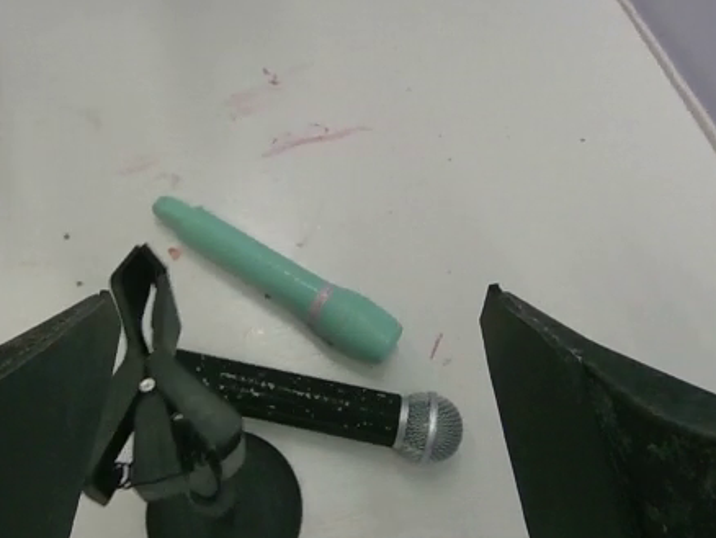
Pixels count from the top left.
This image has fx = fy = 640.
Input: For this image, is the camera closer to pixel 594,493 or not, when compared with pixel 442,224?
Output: Yes
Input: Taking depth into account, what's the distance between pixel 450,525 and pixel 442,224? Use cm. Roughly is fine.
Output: 25
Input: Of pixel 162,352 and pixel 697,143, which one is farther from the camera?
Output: pixel 697,143
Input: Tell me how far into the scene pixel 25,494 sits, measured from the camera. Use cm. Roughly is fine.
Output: 10
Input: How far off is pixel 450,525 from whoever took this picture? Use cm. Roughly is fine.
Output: 48
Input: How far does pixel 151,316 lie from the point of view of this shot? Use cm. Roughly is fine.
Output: 21
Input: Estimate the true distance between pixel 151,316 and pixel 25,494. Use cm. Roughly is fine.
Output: 11
